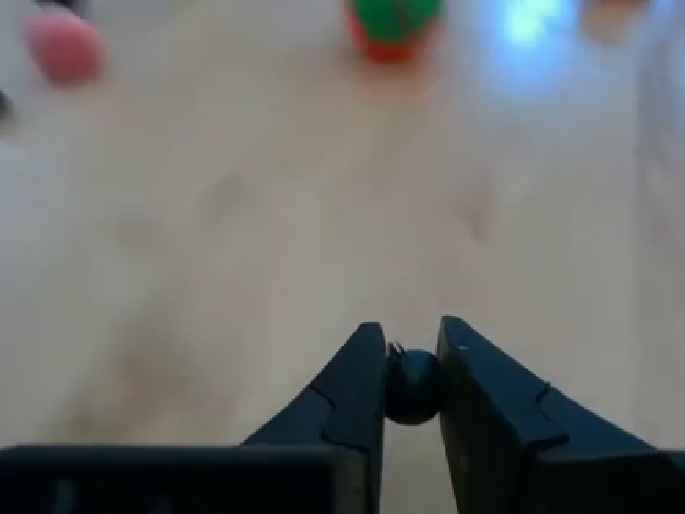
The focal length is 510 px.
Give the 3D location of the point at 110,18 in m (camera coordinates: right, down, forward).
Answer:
(-0.124, -0.127, 0.271)

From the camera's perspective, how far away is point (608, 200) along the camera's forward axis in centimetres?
18.5

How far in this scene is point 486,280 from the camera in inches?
6.40

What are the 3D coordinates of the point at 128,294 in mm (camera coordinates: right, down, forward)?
(-67, 12, 159)

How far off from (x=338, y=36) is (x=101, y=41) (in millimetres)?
119

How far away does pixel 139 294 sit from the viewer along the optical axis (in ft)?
0.521

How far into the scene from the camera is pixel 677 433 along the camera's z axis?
131 mm

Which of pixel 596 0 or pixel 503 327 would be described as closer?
pixel 503 327

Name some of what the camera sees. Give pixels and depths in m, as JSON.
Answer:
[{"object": "small dark berry", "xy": [412, 390], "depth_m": 0.090}]

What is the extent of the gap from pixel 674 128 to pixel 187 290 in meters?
0.207

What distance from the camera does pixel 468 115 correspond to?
0.709 feet

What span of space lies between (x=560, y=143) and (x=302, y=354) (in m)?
0.138

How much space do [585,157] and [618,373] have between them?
94mm

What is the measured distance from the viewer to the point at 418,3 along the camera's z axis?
21.5 cm

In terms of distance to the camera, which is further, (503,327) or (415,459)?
(503,327)

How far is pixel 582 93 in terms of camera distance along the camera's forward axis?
22.7cm

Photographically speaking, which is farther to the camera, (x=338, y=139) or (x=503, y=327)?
(x=338, y=139)

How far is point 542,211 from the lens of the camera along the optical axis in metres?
0.182
